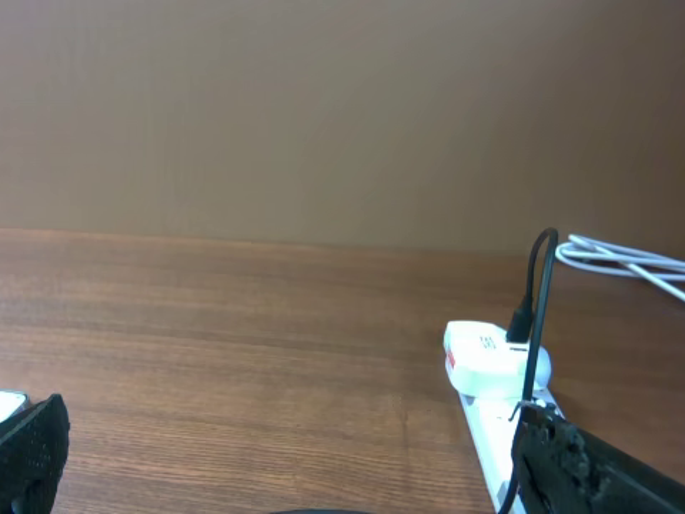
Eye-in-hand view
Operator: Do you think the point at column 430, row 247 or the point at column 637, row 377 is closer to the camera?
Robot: the point at column 637, row 377
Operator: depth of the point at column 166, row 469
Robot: 0.294 metres
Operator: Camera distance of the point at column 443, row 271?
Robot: 0.600 metres
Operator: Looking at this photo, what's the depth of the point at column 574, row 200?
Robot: 0.632 metres
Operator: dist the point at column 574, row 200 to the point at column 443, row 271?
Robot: 0.199 metres
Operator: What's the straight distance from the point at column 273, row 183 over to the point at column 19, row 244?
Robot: 0.350 metres
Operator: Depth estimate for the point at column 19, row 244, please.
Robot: 0.571 metres
